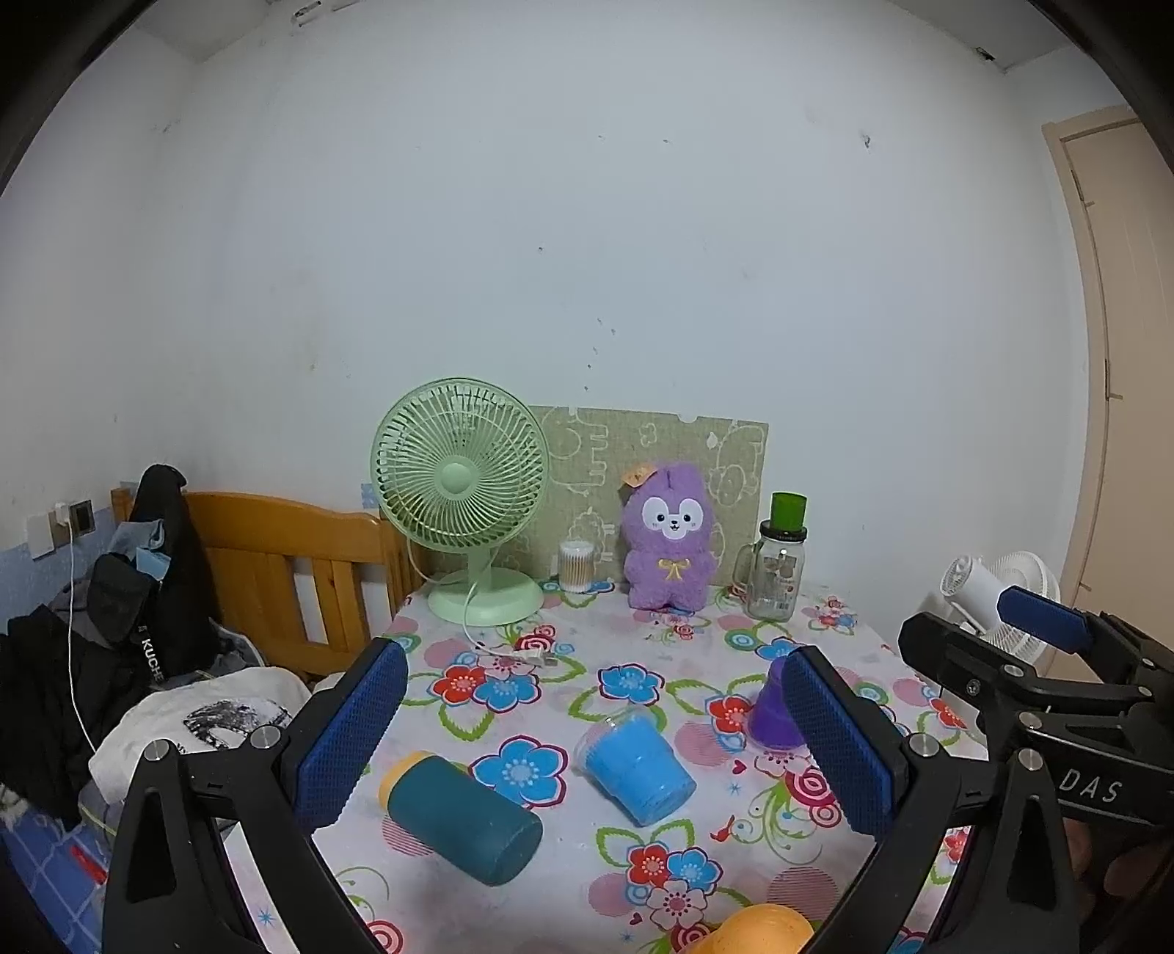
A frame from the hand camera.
The purple cup at (772, 726) gets reached by a sideways scan starting at the image centre if the scan goes which way, left or right?
right
Would you be wrong to say the purple cup at (772, 726) is in neither the centre nor the right of the picture?
yes
A robot ignoring depth compares the image sizes of the purple cup at (772, 726) and the fuzzy purple plush rabbit at (670, 564). Would it underestimate or overestimate the true size of the fuzzy purple plush rabbit at (670, 564) relative to the purple cup at (772, 726)?
underestimate
